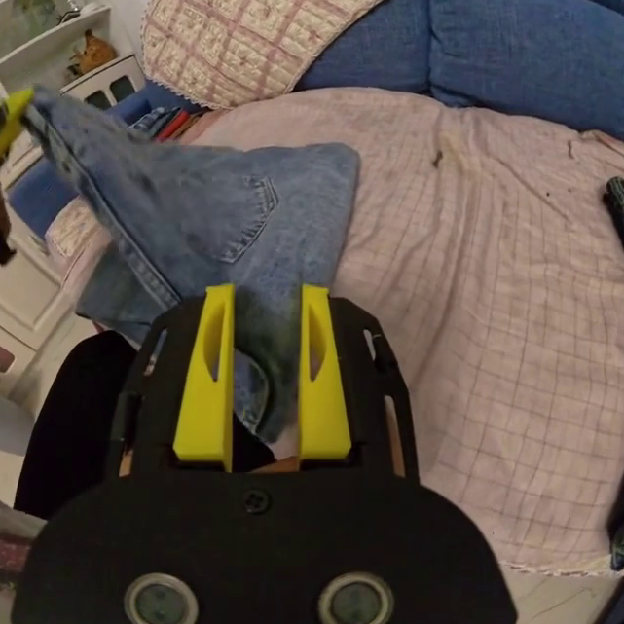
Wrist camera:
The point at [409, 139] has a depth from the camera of 541 millimeters.
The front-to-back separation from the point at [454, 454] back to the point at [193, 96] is 697 millimeters.
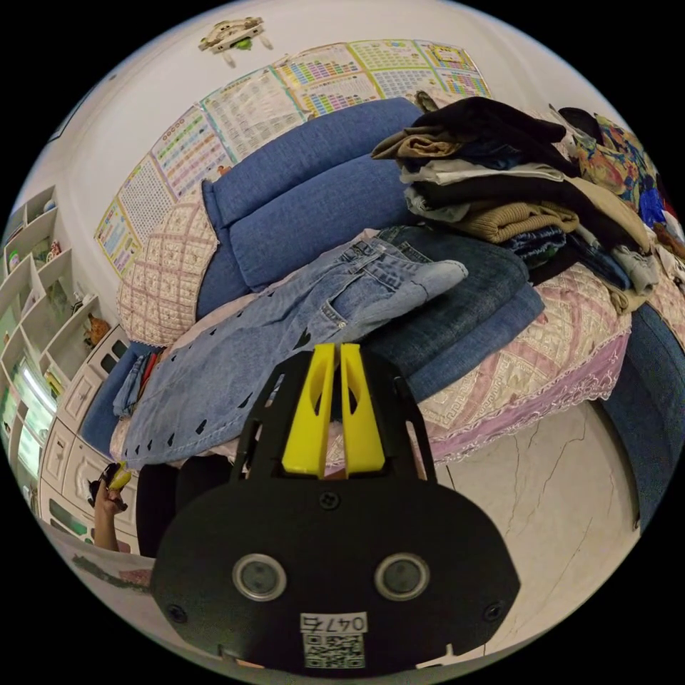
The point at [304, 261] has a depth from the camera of 977 millimeters.
